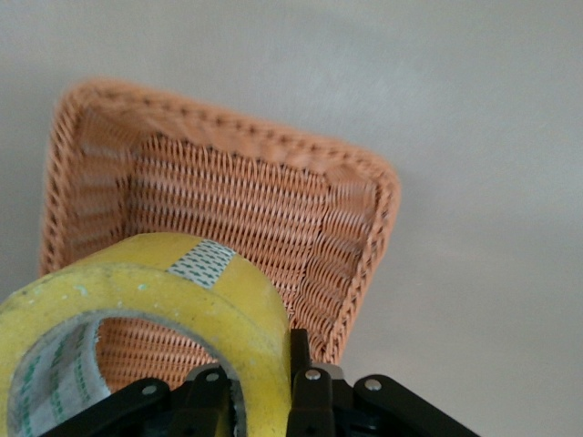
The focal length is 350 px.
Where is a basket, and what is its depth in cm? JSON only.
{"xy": [144, 159], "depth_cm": 29.4}
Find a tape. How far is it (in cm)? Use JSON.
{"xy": [185, 282], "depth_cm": 10.6}
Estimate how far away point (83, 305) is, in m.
0.106
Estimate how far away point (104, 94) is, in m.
0.240
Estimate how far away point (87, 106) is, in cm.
24.2
